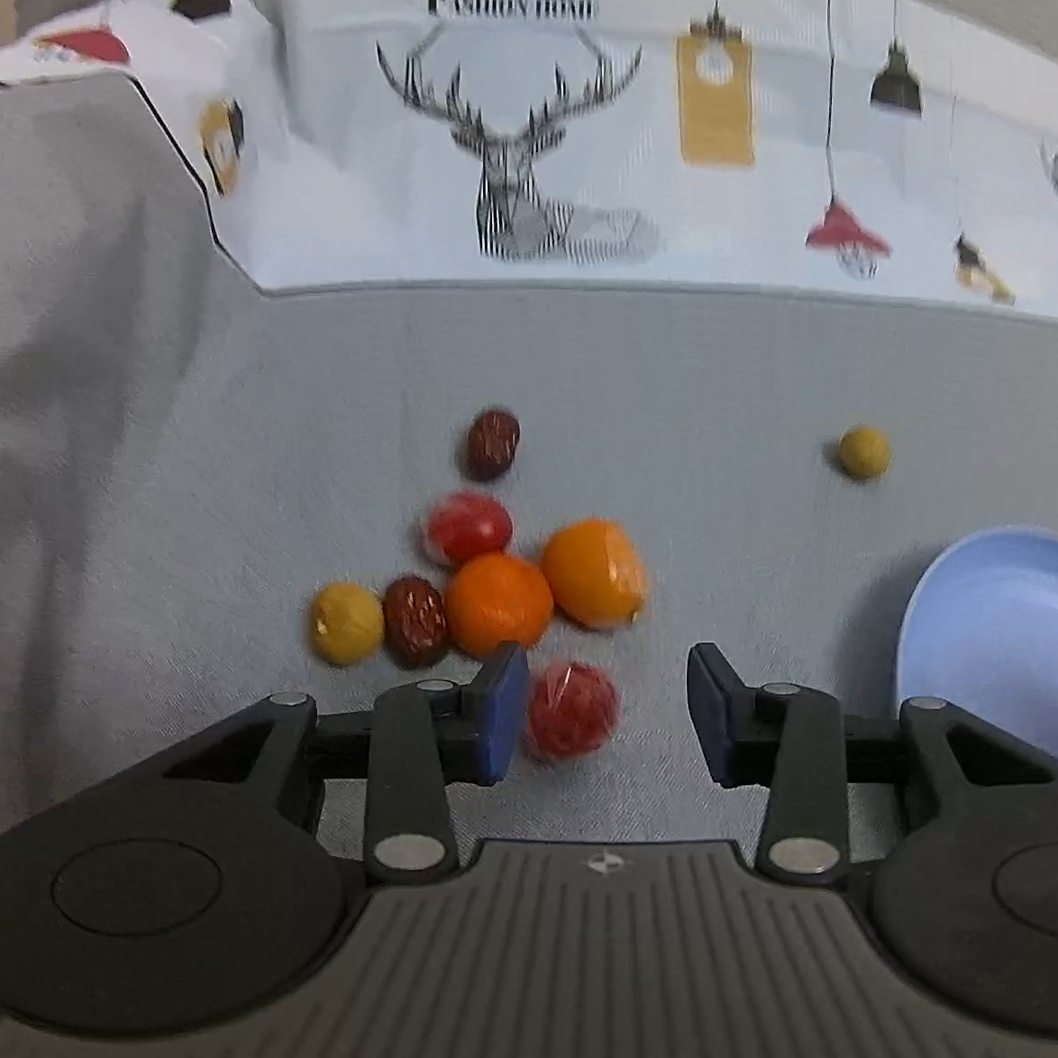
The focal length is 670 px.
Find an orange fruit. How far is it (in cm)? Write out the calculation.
Pixel: (497, 598)
Opposite edges: (447, 615), (550, 589)
Size in pixels = sqrt((550 - 447)^2 + (615 - 589)^2) = 106 px
True size: about 3.7 cm
Depth = focal length * true size / size in pixels = 670 * 3.7 / 106 = 23.4 cm
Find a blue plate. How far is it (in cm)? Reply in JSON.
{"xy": [1024, 631], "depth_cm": 26.6}
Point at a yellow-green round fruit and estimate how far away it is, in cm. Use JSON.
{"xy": [348, 618], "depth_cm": 20.6}
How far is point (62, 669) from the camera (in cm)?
17.0
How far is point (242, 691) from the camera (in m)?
0.20
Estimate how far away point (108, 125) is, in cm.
19.6
